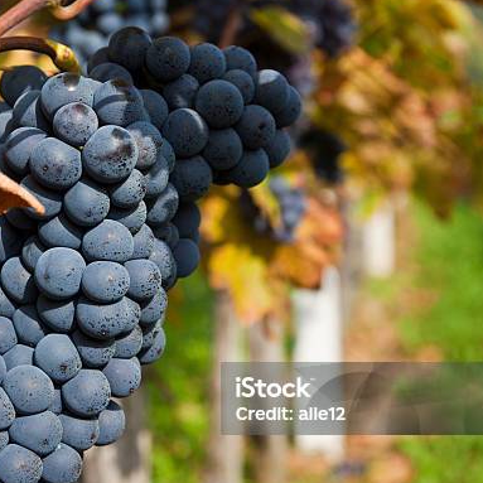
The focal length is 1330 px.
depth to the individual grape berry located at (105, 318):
39.3 centimeters
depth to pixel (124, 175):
38.8 centimeters
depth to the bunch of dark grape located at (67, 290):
39.1 centimeters
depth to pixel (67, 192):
39.4 centimeters
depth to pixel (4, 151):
40.5 centimeters
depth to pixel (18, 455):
39.0 centimeters
